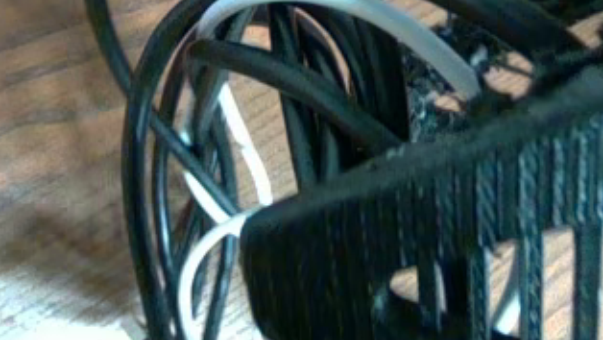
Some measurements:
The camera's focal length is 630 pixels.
Depth-wise, pixel <488, 52> or pixel <0, 121>: which comes first?
pixel <488, 52>
How far off is pixel <87, 317> from whoever took this picture, in inches?
roughly 8.4 in
How far apart are pixel <427, 329> and pixel <0, 121> in real space, point to point, in inches?
roughly 7.1 in
distance camera pixel <108, 210>
I need it in inches.
roughly 8.5 in
How far does the camera sit from pixel <427, 329>, in inches?
roughly 2.5 in
What's the z-distance of pixel <68, 275> from the camera, in inches?
roughly 8.3 in
How far is pixel <488, 52> to pixel <87, 317>, in inches?
roughly 6.5 in
